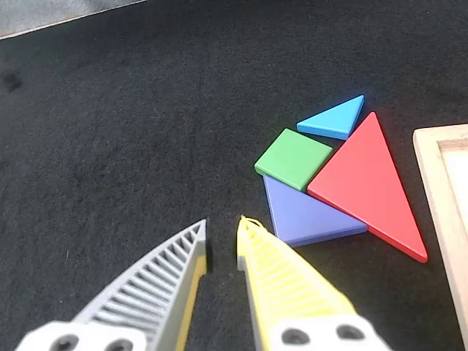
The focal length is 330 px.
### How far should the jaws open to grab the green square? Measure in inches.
About 1.3 inches, judging by the image.

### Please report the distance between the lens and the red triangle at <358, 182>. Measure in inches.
Looks like 7.4 inches.

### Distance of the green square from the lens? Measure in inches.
Approximately 8.0 inches.

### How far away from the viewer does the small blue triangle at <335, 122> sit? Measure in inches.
It's 8.4 inches away.

